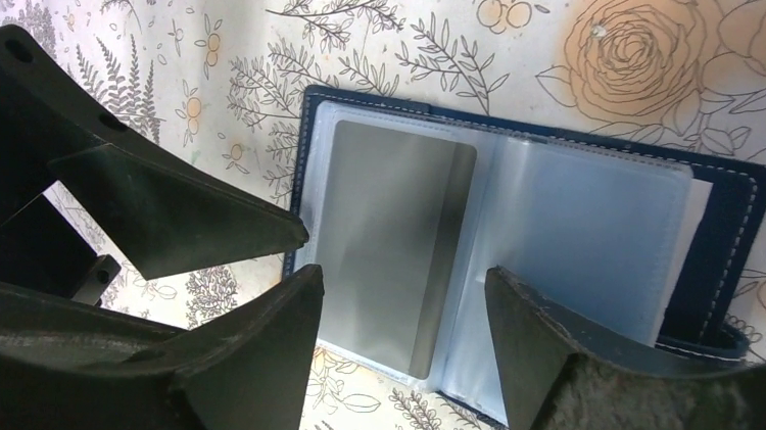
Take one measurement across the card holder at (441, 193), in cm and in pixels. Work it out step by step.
Real size ≈ 13.8 cm
Edge pixels: (311, 235), (724, 310)
Apparent size = sqrt((724 - 311)^2 + (310 - 235)^2) = 420 px
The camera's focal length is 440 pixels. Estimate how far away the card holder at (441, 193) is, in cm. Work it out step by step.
Depth = focal length * real size / apparent size = 440 * 13.8 / 420 = 14.5 cm
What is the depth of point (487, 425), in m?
0.16
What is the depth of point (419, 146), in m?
0.15
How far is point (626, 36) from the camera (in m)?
0.13
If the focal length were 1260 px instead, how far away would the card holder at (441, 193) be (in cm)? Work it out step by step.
Depth = focal length * real size / apparent size = 1260 * 13.8 / 420 = 41.4 cm
